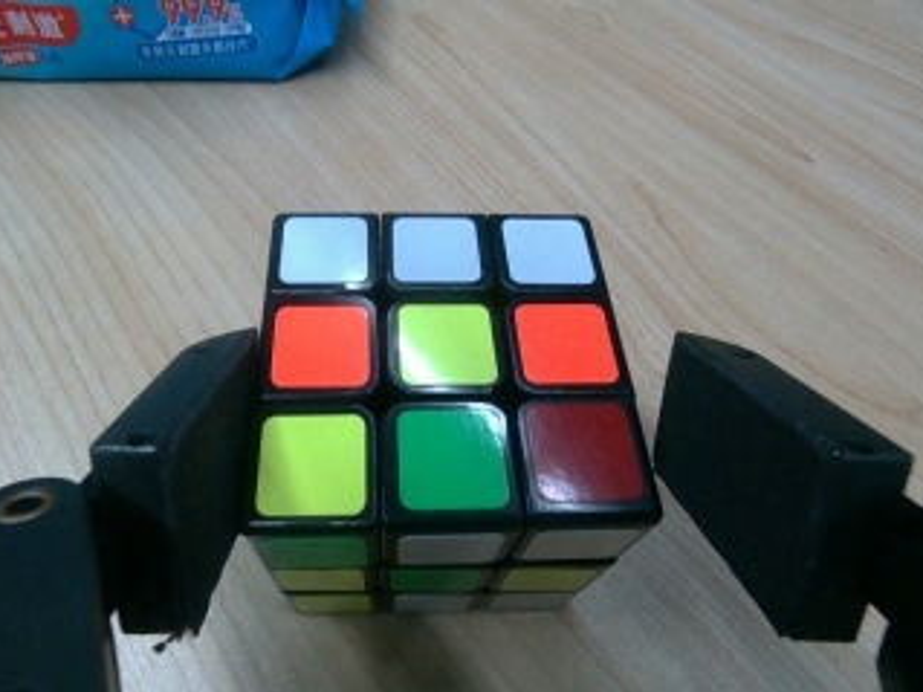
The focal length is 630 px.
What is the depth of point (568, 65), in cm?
23.2
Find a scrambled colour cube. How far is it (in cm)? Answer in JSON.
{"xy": [444, 383], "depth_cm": 8.4}
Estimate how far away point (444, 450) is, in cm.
8.0
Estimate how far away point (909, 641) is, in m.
0.062
